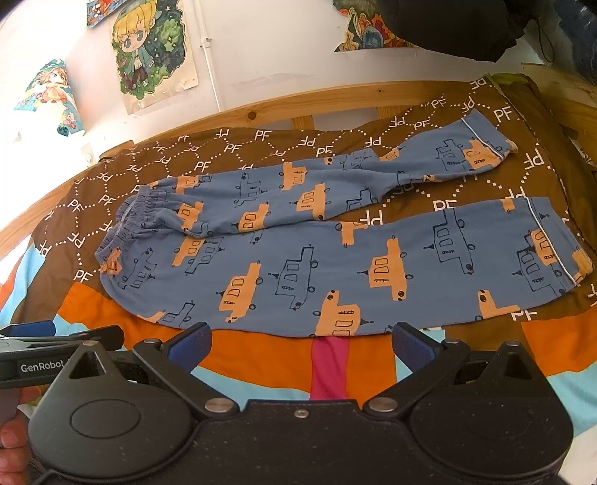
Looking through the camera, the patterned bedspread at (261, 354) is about 25 cm away.
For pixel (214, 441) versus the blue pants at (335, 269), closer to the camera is pixel (214, 441).
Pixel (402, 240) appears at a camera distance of 32 cm.
